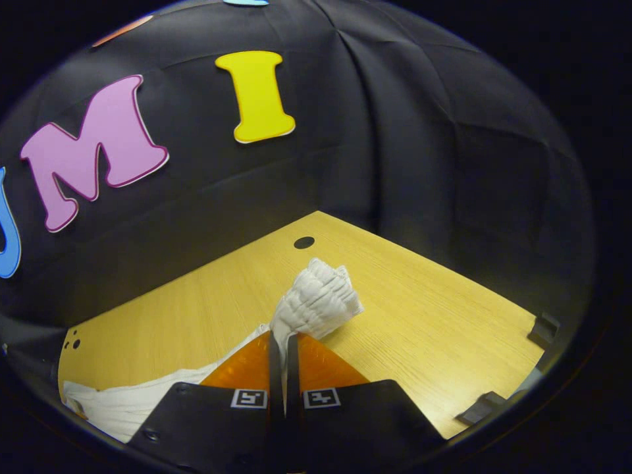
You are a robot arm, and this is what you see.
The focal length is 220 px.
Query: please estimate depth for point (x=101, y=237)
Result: 305mm
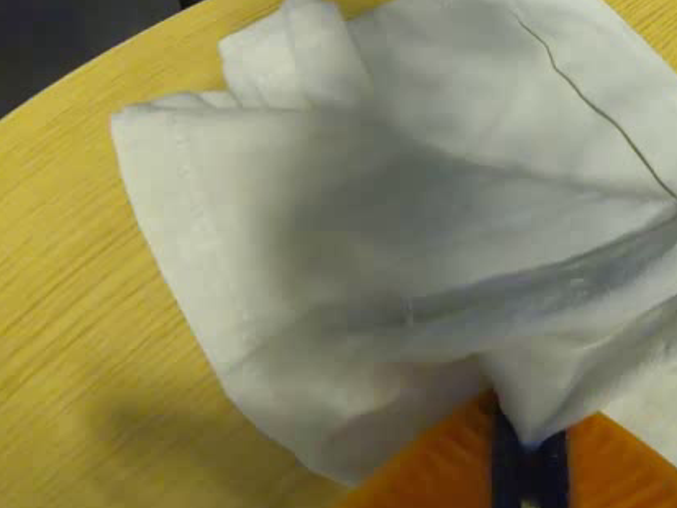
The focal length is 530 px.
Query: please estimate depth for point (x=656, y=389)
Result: 130mm
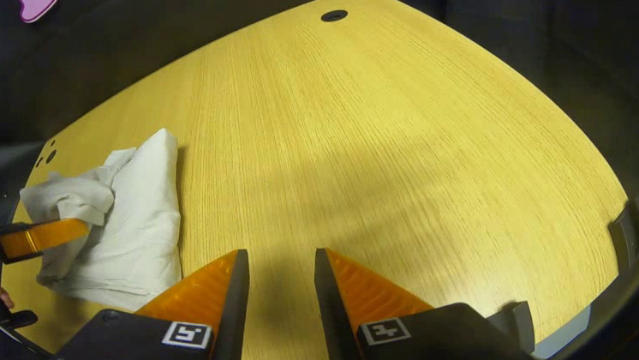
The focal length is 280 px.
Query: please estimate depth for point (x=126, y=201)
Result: 283mm
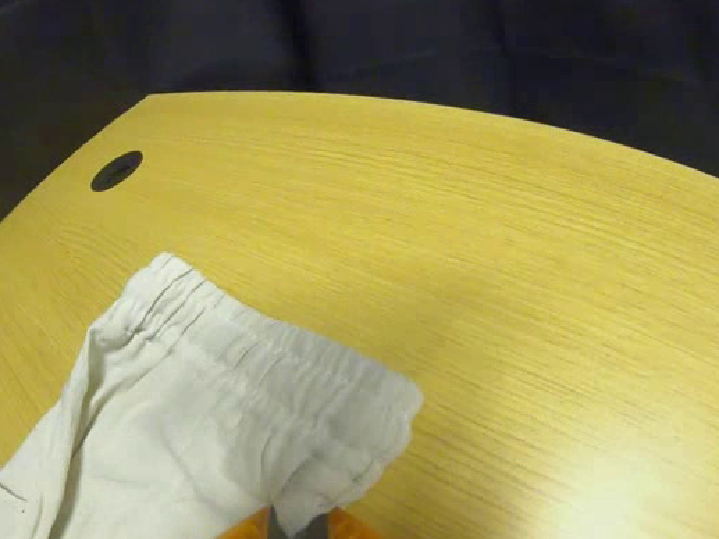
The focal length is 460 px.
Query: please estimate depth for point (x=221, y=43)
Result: 488mm
